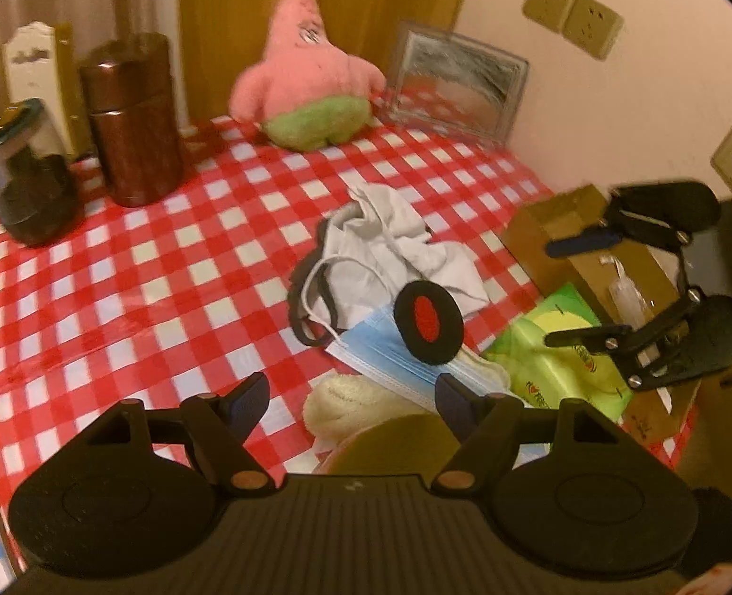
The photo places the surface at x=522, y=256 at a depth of 409 millimetres.
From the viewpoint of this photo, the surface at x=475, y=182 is 491 millimetres away.
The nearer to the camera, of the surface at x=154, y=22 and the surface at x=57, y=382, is the surface at x=57, y=382.
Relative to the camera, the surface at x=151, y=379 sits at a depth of 265 millimetres.
